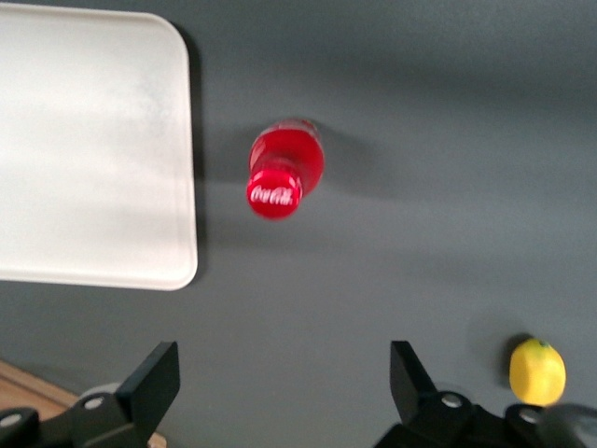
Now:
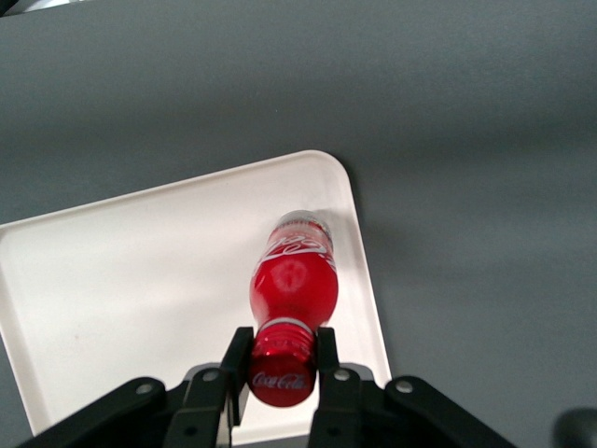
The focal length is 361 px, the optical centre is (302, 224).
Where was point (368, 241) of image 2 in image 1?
[201, 128]
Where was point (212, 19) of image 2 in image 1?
out of view
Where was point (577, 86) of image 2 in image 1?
[427, 34]
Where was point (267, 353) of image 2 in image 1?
moved
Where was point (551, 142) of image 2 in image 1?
[389, 82]
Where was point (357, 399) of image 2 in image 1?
on the gripper
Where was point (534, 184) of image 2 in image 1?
[363, 118]
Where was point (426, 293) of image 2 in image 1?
[245, 192]
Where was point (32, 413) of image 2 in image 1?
out of view
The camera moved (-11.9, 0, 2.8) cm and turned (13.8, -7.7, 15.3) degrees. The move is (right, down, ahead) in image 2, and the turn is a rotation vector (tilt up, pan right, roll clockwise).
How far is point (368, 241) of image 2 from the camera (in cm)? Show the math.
Same point in image 1: (201, 128)
Lens distortion: small
Without the rotation = (201, 128) rotated by (-13.8, 7.7, -15.3) degrees = (244, 240)
Disparity in x = 244 - 368 = -124 px
Pixels from centre = 244 - 302 = -58 px
Depth = (focal length * move right - pixels from centre * move ahead) / disparity = (361 * (-11.9) - (-58) * 2.8) / (-124) = (-4295.9 - (-162.4)) / (-124) = -4133.5 / (-124) = 33.3 cm
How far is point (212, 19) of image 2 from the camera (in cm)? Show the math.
Same point in image 1: out of view, so can't triangulate
Estimated depth ~ 31.7 cm
